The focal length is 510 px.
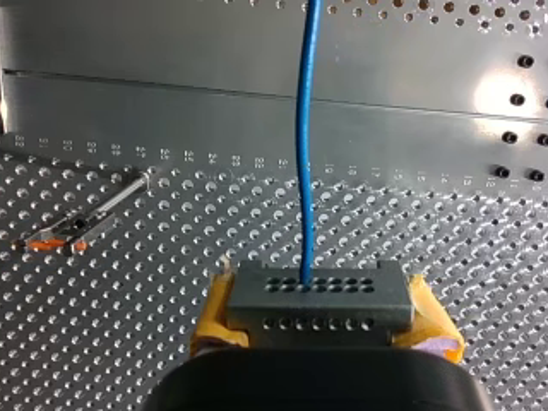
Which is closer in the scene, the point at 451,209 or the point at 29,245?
the point at 29,245

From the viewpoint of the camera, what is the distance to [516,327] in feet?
1.546

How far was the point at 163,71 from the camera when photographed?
16.72 inches

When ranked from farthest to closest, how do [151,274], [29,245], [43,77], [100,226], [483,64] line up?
1. [151,274]
2. [43,77]
3. [483,64]
4. [100,226]
5. [29,245]

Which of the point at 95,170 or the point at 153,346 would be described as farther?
the point at 153,346

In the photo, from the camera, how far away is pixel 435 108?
419mm

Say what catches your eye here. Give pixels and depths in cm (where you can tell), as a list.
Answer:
- orange-tipped clip (64, 237): 31.9 cm
- blue cable (305, 137)
- grey connector (319, 295)

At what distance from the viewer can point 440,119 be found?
16.56 inches

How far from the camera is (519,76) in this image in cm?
40.7

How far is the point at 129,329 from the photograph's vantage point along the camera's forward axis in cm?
49.3

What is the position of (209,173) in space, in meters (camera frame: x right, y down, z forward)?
(-0.055, -0.027, 0.446)

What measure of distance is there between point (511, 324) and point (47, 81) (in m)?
0.457

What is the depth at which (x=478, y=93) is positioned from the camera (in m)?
0.413

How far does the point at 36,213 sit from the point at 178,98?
162 millimetres

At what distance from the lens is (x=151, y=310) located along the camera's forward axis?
48.5 centimetres

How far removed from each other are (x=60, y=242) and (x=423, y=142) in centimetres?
28.6

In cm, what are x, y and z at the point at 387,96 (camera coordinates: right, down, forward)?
(9.3, -8.9, 41.9)

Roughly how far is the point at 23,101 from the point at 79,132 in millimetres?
49
